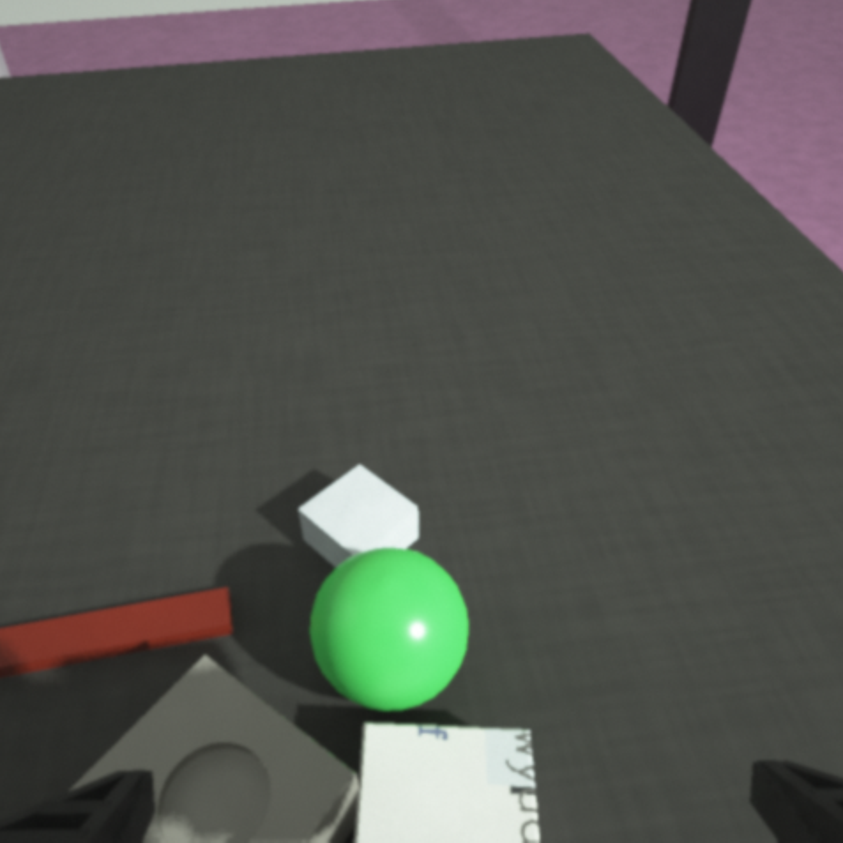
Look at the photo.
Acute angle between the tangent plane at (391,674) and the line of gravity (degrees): 26 deg
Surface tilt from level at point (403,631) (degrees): 37 deg
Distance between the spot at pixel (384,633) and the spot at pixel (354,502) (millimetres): 66 mm
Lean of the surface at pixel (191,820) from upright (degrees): 90 deg
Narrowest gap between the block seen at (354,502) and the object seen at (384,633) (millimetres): 8 mm
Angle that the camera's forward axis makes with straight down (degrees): 47 deg
